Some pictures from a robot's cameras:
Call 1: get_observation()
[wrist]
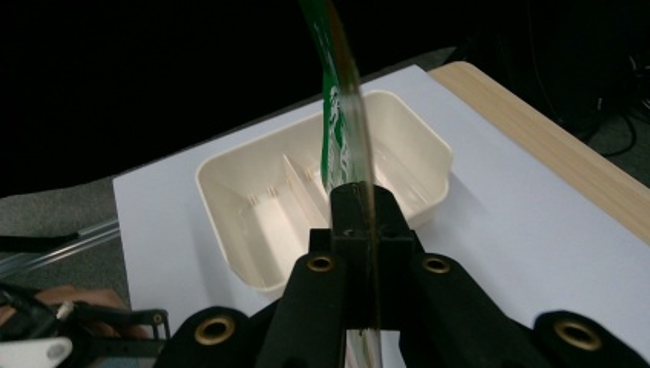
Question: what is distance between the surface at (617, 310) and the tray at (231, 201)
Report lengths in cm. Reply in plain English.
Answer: The distance is about 39.2 cm.

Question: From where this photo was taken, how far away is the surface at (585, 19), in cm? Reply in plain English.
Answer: The camera is 110.3 cm from the surface at (585, 19).

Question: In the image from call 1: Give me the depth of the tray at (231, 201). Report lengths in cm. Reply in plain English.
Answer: I'd say 38.3 cm.

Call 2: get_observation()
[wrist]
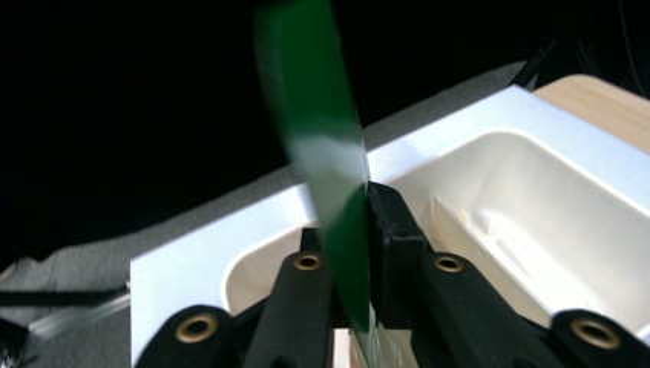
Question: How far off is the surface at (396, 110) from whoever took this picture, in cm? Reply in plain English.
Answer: I'd say 126.6 cm.

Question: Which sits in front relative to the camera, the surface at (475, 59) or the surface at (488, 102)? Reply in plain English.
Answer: It's the surface at (488, 102).

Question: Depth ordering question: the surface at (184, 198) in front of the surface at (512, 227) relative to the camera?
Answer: No

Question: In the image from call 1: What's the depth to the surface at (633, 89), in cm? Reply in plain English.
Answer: It's about 125.2 cm away.

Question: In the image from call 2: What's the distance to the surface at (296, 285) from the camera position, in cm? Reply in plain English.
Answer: Estimated at 6.5 cm.

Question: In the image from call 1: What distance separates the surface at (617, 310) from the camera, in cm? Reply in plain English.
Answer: Around 29.9 cm.

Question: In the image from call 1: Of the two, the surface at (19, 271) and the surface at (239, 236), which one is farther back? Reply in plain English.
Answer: The surface at (19, 271) is further.

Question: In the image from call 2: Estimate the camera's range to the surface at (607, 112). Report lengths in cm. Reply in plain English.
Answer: 38.9 cm or so.

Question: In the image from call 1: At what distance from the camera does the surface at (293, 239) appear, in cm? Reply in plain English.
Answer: Somewhere near 37.7 cm.

